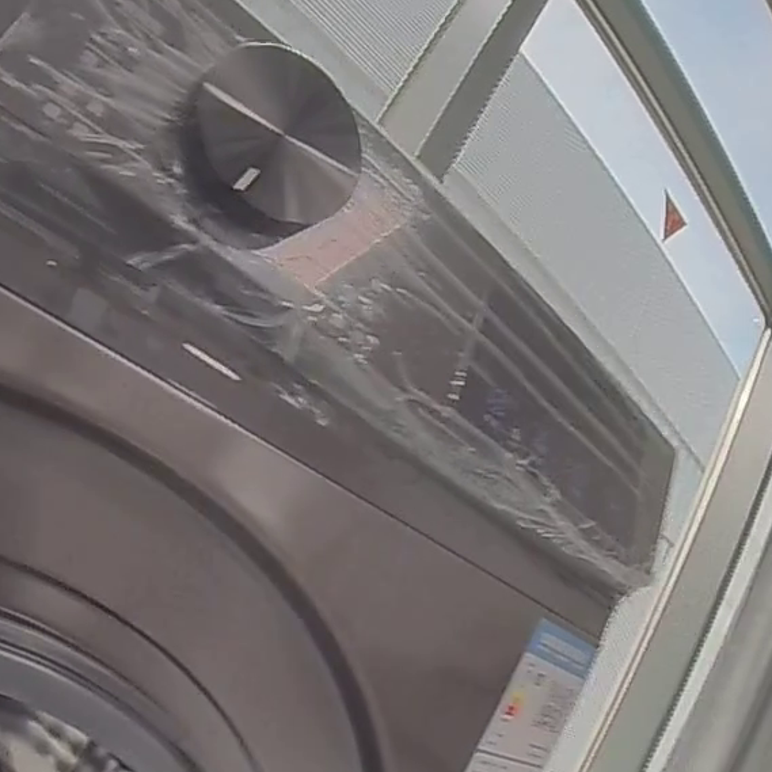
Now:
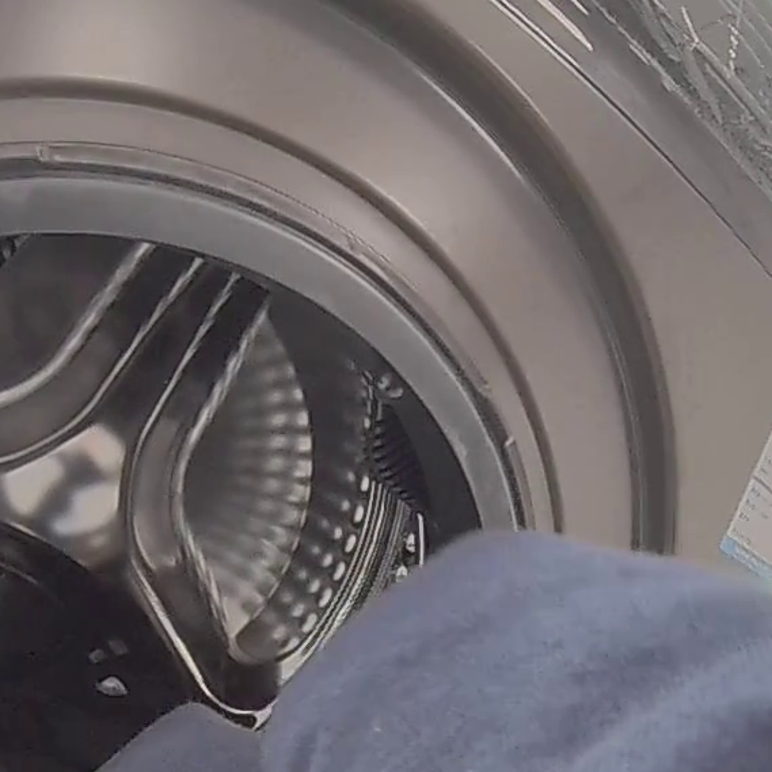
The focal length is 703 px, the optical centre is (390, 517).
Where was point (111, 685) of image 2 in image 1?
out of view
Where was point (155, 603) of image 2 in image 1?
out of view
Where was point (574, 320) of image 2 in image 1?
[275, 662]
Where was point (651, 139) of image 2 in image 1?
[358, 488]
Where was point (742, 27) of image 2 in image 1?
[478, 345]
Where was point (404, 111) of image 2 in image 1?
[91, 509]
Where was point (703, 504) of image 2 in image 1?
out of view
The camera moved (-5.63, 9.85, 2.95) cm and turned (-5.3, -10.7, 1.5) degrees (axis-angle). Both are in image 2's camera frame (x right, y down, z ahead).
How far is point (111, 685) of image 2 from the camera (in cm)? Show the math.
In image 1: out of view, so can't triangulate
Estimated depth ~ 47.9 cm
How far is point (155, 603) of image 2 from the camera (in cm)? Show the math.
In image 1: out of view, so can't triangulate
Estimated depth ~ 48.7 cm
